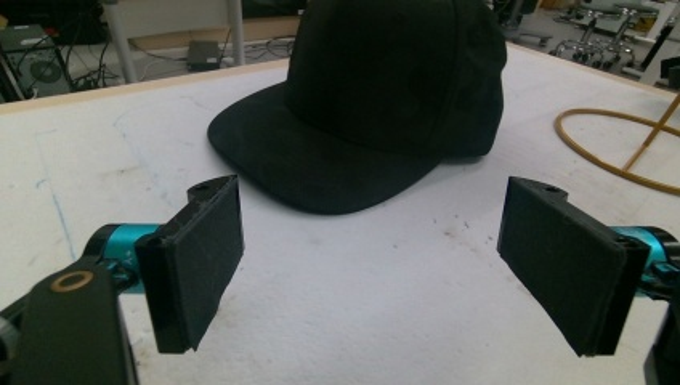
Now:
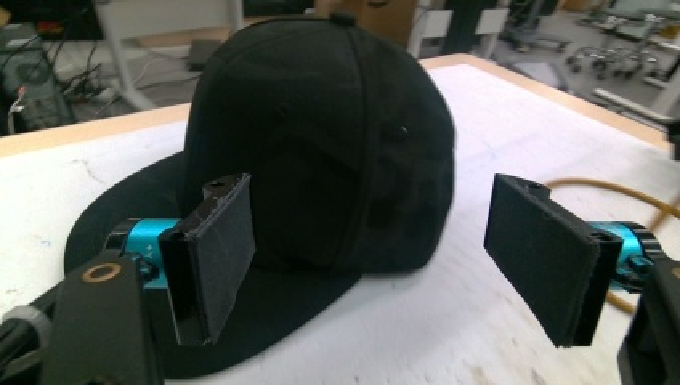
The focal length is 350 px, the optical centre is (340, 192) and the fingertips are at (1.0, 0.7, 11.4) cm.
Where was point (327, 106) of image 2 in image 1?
[429, 16]
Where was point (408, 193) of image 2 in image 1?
[481, 86]
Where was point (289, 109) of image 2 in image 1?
[404, 15]
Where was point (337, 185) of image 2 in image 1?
[435, 74]
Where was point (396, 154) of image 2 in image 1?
[474, 56]
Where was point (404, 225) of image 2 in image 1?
[477, 113]
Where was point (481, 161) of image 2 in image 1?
[508, 98]
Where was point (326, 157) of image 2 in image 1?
[428, 54]
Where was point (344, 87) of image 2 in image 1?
[440, 1]
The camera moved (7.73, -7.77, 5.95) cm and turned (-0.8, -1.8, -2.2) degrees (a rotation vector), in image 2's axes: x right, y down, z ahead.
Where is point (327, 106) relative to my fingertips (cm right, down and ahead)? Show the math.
Match in image 1: (429, 16)
Lens distortion: small
With the camera's turn undone = (429, 16) rotated by (0.8, 1.8, 2.2) degrees = (448, 12)
Parallax in x = 448 − 327 = 121 px
Pixels from centre = 448 − 340 = 108 px
Depth = (focal length × move right − pixels from centre × move ahead) ÷ parallax = (350 × 7.73 − 108 × 5.95) ÷ 121 = (2705.5 − 642.6) ÷ 121 = 2062.9 ÷ 121 = 17.0 cm
Right of the camera = (x − centre x) × depth ÷ focal length = (327 − 340) × 17.0 ÷ 350 = -0.6 cm
Down from the camera = (y − centre y) × depth ÷ focal length = (106 − 192) × 17.0 ÷ 350 = -4.2 cm
From the fingertips = (right, down, depth) − fingertips = (-0.6, -4.2, 17.0) − (1.0, 0.7, 11.4) = (-1.6, -4.9, 5.6) cm
If I closed now, would that point be between the fingertips? no
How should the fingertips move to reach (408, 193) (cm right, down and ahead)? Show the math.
Match in image 1: (481, 86)
Lens distortion: small
With the camera's turn undone = (481, 86) rotated by (0.8, 1.8, 2.2) degrees = (499, 85)
Parallax in y = 85 − 193 = -108 px
Pixels from centre = 85 − 192 = -107 px
Depth = (focal length × move down − pixels from centre × move ahead) ÷ parallax = (350 × (-7.77) − (-107) × 5.95) ÷ (-108) = (-2719.5 − (-636.65)) ÷ (-108) = -2082.85 ÷ (-108) = 19.3 cm
Right of the camera = (x − centre x) × depth ÷ focal length = (408 − 340) × 19.3 ÷ 350 = 3.7 cm
Down from the camera = (y − centre y) × depth ÷ focal length = (193 − 192) × 19.3 ÷ 350 = 0.1 cm
From the fingertips = (right, down, depth) − fingertips = (3.7, 0.1, 19.3) − (1.0, 0.7, 11.4) = (2.7, -0.6, 7.9) cm
If I closed now, would that point be between the fingertips? no
